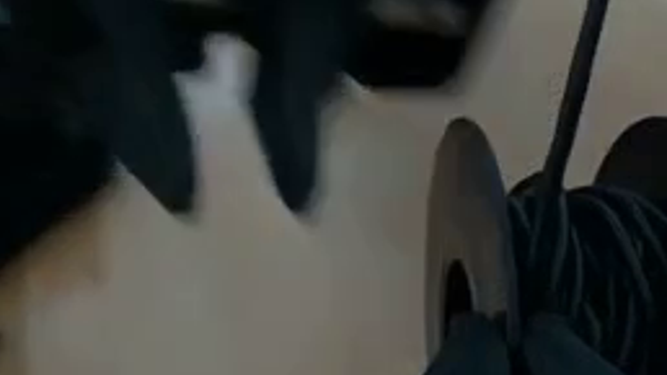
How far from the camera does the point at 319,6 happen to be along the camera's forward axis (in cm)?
20.6

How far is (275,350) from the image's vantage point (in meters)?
0.277

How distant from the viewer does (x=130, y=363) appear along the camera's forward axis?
1.028 feet

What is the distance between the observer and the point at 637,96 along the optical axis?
0.855 feet

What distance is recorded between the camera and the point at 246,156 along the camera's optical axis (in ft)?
1.192

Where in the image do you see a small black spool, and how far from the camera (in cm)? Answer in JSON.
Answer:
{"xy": [632, 270], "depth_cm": 12.9}

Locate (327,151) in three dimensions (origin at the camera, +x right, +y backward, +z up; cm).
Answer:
(-0.2, -33.4, 1.4)

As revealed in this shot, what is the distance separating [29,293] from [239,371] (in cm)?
14.9

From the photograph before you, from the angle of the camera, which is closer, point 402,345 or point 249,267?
point 402,345

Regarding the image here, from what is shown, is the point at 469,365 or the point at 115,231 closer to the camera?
the point at 469,365

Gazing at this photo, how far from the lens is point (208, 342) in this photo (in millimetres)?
297

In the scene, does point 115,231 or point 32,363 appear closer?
point 32,363

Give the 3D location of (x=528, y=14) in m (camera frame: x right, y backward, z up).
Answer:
(0.076, -0.322, 0.067)

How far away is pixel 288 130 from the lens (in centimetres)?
18.7

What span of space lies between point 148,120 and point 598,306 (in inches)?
4.02

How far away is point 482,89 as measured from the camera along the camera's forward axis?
307 millimetres

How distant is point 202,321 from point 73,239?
11.8 cm

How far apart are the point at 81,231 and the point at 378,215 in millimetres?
167
